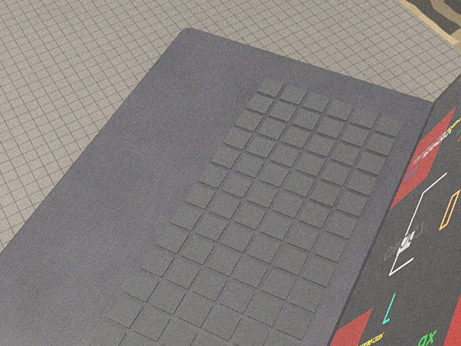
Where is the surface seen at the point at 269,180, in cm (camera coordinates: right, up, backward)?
(2.7, -0.5, -45.8)

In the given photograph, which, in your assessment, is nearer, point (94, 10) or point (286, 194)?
point (286, 194)

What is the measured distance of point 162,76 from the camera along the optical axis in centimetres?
52.6

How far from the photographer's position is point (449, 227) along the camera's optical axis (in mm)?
302

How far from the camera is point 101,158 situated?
0.478 meters

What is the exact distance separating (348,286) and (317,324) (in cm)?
3.2

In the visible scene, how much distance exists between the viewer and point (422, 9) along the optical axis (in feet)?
5.392

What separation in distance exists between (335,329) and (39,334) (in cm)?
17.6

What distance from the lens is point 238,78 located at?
0.521 meters

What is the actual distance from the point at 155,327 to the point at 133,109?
7.13 inches

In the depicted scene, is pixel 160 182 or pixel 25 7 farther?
pixel 25 7

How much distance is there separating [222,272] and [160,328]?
5.2 cm

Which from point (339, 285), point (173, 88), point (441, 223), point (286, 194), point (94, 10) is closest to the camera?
point (441, 223)

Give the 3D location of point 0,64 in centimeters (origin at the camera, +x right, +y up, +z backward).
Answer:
(-19.4, 9.1, -56.1)

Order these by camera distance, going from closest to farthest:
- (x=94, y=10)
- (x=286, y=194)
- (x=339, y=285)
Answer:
1. (x=339, y=285)
2. (x=286, y=194)
3. (x=94, y=10)

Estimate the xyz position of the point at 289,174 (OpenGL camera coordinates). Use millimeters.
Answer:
(41, -1, -462)

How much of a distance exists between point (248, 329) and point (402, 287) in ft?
0.363

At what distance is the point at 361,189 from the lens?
0.450 meters

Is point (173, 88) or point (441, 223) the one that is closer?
point (441, 223)

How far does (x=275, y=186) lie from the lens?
0.456 metres

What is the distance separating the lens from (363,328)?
0.336 m

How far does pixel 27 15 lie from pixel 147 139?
0.203m

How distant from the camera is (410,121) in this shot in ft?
1.595
